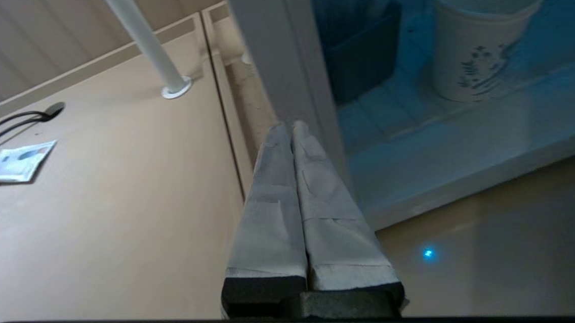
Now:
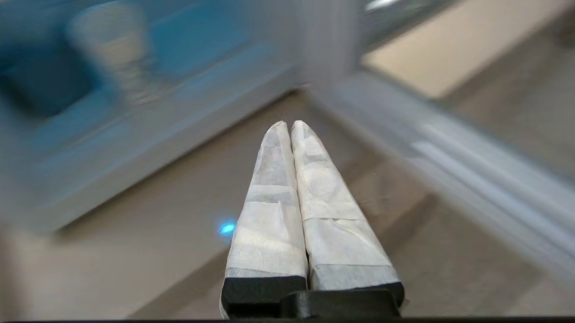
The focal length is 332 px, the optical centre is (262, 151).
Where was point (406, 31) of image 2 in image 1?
out of view
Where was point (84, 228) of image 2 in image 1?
[390, 248]
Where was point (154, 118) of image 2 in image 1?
[503, 123]
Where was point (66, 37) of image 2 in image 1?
[396, 10]
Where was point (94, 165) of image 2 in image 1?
[425, 174]
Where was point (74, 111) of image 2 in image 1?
[377, 101]
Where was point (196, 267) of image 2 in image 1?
out of view
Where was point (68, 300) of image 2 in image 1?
out of view
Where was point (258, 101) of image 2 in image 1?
out of view
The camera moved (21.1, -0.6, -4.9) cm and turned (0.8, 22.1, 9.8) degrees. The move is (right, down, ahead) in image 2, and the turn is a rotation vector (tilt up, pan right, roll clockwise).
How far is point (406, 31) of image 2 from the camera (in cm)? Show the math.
Match in image 1: out of view, so can't triangulate
Estimated depth ≈ 51.9 cm
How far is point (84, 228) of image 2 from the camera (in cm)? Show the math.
Match in image 1: (390, 248)
Lens distortion: small
Without the rotation = (390, 248) rotated by (-0.8, -22.1, -9.8) degrees = (271, 235)
Shift in x = 271 - 84 = 187 px
Pixels from centre = 271 - 262 = 9 px
Depth = (focal length × move right - pixels from centre × move ahead) / shift = (332 × 21.1 - 9 × (-4.9)) / 187 = (7005.2 - (-44.1)) / 187 = 7049.3 / 187 = 37.7 cm
